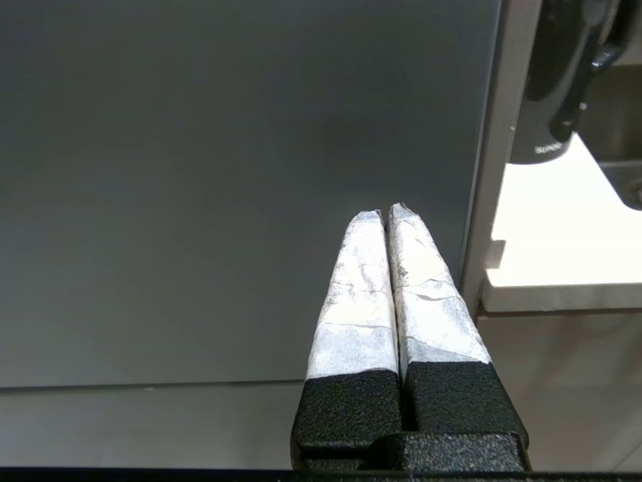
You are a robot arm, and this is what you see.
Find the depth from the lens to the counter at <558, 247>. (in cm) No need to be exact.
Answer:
43 centimetres from the camera.
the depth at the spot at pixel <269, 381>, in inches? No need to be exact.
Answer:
16 inches from the camera.
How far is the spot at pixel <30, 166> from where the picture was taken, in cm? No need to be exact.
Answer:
Its depth is about 24 centimetres.
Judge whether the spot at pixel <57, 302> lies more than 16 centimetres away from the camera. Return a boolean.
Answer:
true
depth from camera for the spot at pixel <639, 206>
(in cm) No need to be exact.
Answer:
76 centimetres or so.
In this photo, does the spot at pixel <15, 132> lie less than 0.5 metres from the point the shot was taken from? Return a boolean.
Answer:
true
